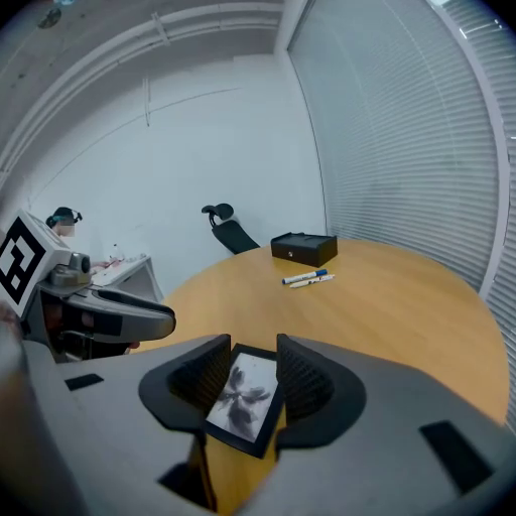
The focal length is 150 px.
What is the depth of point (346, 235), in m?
0.993
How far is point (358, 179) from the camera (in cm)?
73.0
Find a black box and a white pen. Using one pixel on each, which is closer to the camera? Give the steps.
Black box: pixel (308, 250), depth ≈ 52.1 cm
White pen: pixel (329, 276), depth ≈ 43.5 cm
Depths: 43.5 < 52.1
Answer: white pen
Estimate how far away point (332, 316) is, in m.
0.294
